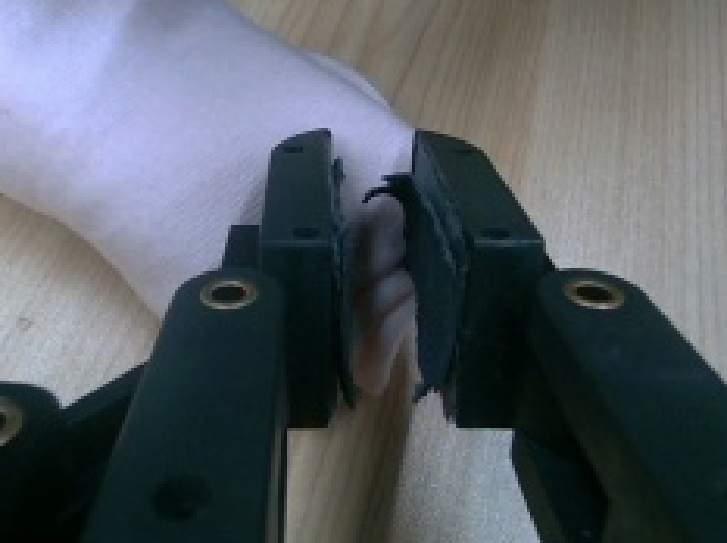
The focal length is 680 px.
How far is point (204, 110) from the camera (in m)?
0.10
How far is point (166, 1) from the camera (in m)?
0.11
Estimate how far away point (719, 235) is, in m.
0.13
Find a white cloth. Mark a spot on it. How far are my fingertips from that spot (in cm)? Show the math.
Where the fingertips would meet: at (385, 215), depth ≈ 11.2 cm
White cloth: at (73, 79), depth ≈ 9.8 cm
Ahead = object depth − fingertip depth = 9.8 − 11.2 = -1.4 cm
Right of the fingertips ≈ -4.6 cm
Down from the fingertips ≈ -2.0 cm
Straight-line distance = √(ahead² + right² + down²) = √((-1.4)² + (-4.6)² + (-2.0)²) = 5.2 cm
